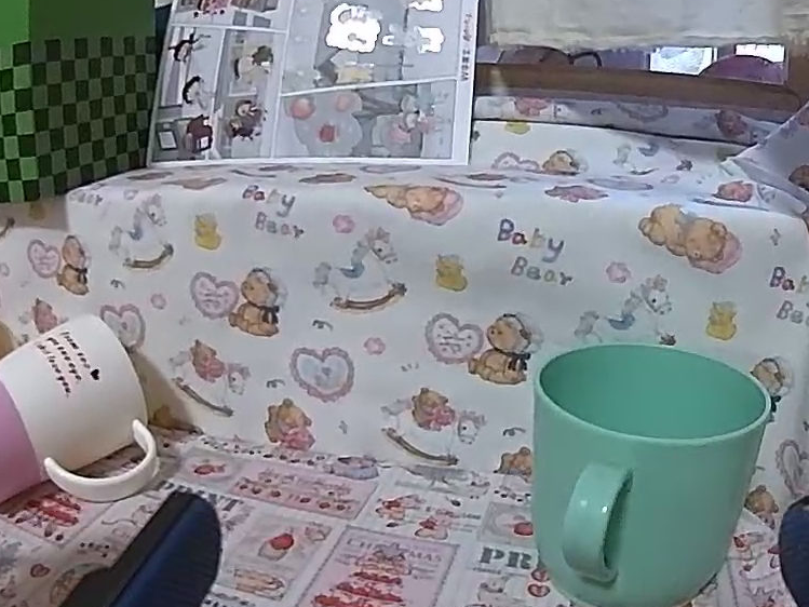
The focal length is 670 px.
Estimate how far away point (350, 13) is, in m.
0.397
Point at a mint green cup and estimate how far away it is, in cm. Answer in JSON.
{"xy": [647, 481], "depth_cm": 20.9}
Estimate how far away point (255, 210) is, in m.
0.314
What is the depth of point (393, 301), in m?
0.323
